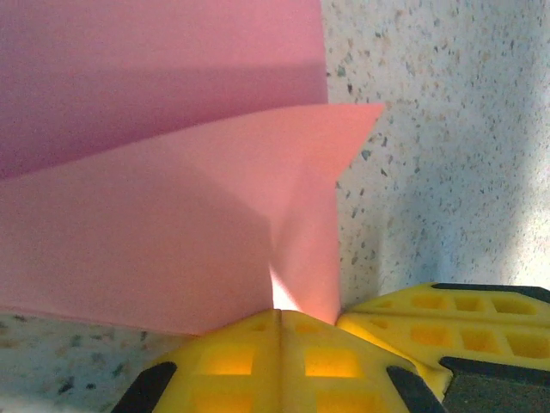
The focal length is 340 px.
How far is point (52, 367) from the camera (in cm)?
6.1
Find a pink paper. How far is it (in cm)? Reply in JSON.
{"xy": [170, 232], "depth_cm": 6.7}
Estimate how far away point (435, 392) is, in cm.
8.0
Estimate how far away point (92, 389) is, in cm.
6.6
